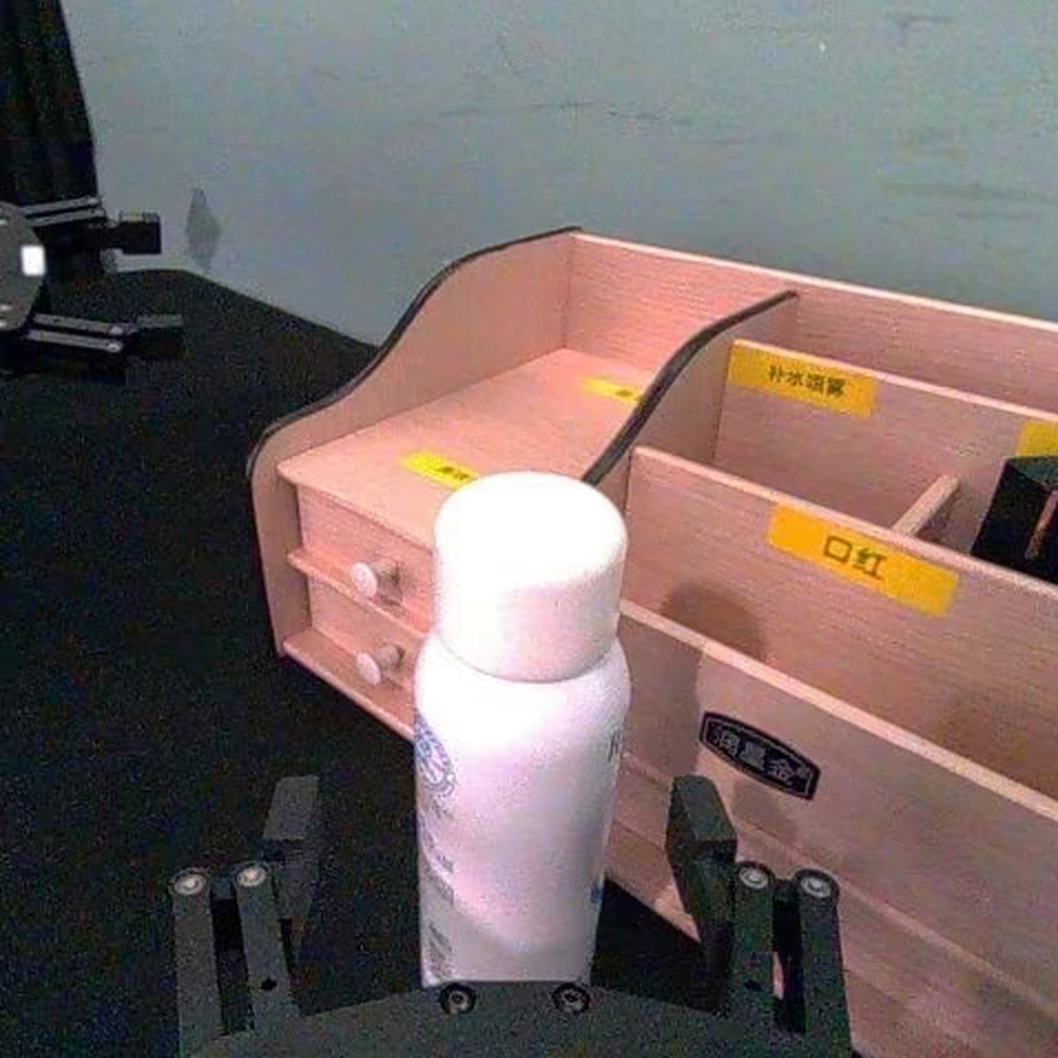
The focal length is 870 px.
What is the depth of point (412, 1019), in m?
0.099
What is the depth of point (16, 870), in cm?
26.4
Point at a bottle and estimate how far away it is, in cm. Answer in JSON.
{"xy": [521, 669], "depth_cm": 16.0}
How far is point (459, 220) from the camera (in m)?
0.563
